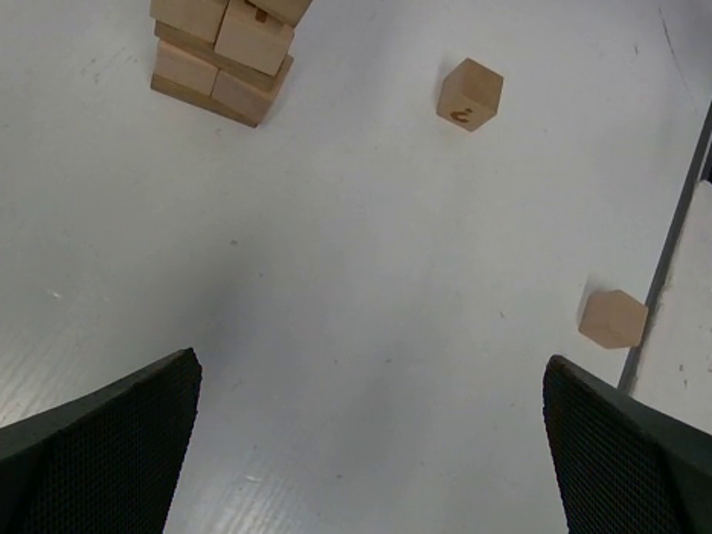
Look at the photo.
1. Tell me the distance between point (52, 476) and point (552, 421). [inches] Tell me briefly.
They're about 4.0 inches apart.
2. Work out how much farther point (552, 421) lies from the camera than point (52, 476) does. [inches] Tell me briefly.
Depth difference is 1.9 inches.
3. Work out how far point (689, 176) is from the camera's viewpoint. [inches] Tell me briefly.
Somewhere near 19.3 inches.
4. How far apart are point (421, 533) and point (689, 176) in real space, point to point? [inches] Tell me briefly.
Roughly 14.6 inches.
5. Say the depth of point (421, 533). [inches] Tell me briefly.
Depth: 13.4 inches.
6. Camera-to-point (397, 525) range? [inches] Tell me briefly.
I'd say 13.3 inches.
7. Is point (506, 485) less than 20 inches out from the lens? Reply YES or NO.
YES
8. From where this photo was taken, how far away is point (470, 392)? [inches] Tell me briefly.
14.6 inches.
